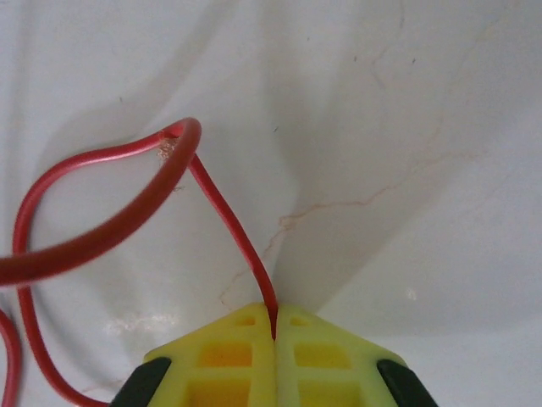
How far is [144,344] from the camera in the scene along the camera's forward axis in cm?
9.7

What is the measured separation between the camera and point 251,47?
0.078 meters

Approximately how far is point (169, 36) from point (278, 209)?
0.049m

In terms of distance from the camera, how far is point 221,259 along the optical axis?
9.0 centimetres

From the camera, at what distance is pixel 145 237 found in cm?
8.9

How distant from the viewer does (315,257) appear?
0.089 m

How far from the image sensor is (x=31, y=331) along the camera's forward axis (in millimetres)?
94

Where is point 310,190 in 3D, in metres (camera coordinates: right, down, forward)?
(0.010, -0.003, 0.085)

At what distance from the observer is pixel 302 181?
0.279 ft

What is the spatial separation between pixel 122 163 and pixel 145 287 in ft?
0.114

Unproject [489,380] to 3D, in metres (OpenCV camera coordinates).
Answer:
(0.065, 0.052, 0.097)

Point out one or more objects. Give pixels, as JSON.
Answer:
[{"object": "red cable", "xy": [229, 216]}]

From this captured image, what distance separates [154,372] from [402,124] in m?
0.076

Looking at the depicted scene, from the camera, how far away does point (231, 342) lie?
0.237 feet

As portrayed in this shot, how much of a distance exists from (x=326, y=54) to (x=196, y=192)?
0.152ft
